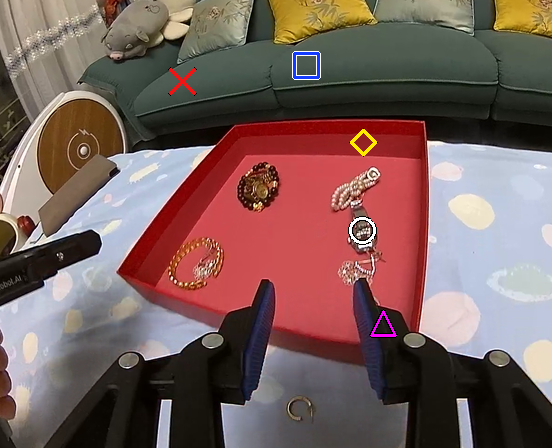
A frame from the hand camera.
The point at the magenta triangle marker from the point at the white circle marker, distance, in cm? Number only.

15.6

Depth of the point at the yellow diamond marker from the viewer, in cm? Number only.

31.1

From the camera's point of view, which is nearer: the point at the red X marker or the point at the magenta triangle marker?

point at the magenta triangle marker

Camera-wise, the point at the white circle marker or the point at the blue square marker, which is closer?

point at the white circle marker

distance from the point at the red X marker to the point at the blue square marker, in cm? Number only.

52.7

